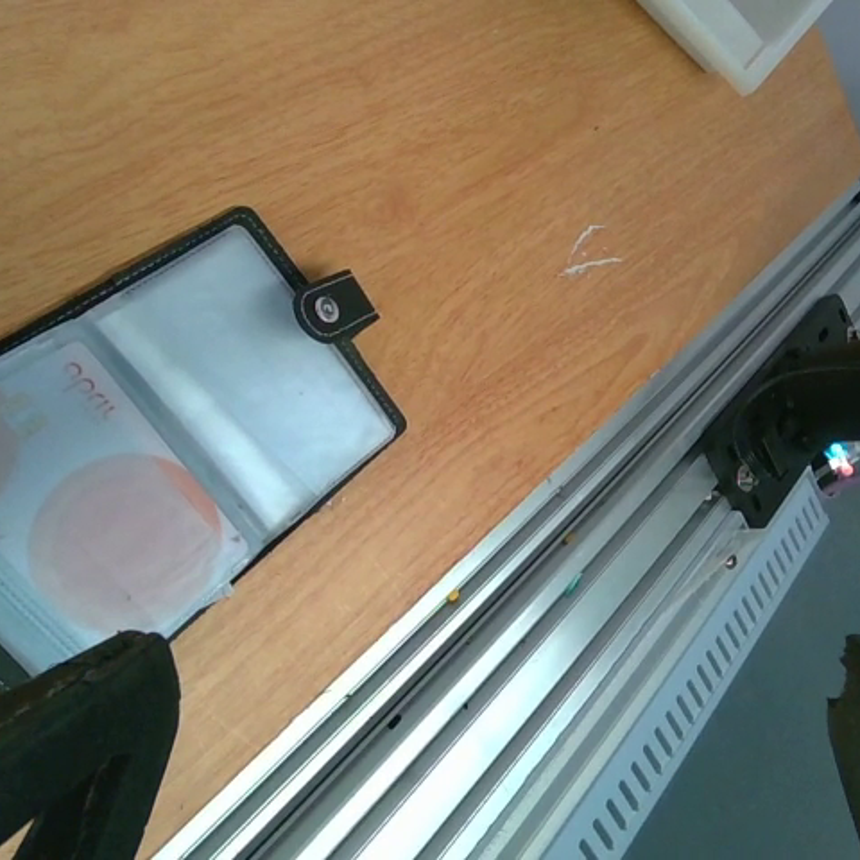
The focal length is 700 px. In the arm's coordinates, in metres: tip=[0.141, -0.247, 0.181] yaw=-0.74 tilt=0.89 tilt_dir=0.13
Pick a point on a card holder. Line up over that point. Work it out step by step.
Card holder: pixel (128, 448)
Going straight down, the gripper lands at: (187, 603)
Gap right in the image ≈ -0.020 m
Gap up in the image ≈ 0.048 m
Image right, in the arm's axes = (cos(yaw), sin(yaw)) = (cos(-0.74), sin(-0.74)) = (0.738, -0.674)
Image up, in the arm's axes = (-sin(yaw), cos(yaw)) = (0.674, 0.738)
Move = gap right × image right + gap up × image up = -0.020 × (0.738, -0.674) + 0.048 × (0.674, 0.738) = (0.018, 0.049) m
Goal = tip + move = (0.141, -0.247) + (0.018, 0.049) = (0.159, -0.198) m
Distance to move = √(0.018² + 0.049²) = 0.052 m
Lined up already (within 0.02 m)? 0.052 ≥ 0.02, so no
